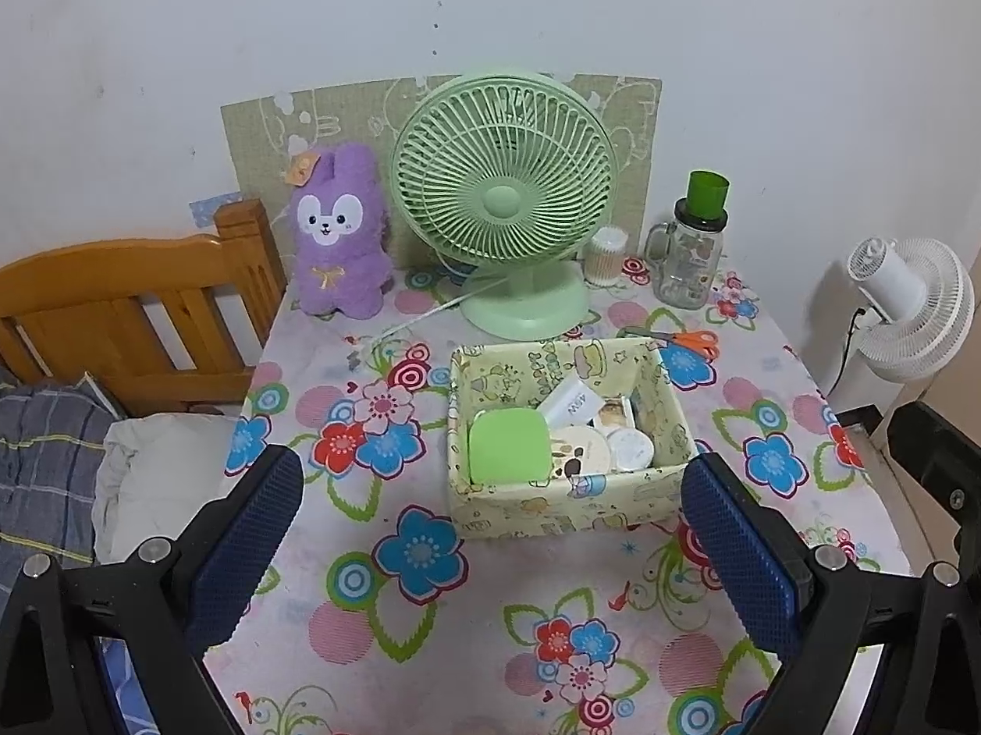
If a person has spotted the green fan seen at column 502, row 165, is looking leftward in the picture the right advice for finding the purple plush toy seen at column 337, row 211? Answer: yes
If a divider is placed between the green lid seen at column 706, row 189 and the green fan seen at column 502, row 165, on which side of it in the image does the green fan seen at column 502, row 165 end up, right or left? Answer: left
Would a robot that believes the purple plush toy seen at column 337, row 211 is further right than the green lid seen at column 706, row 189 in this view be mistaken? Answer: yes
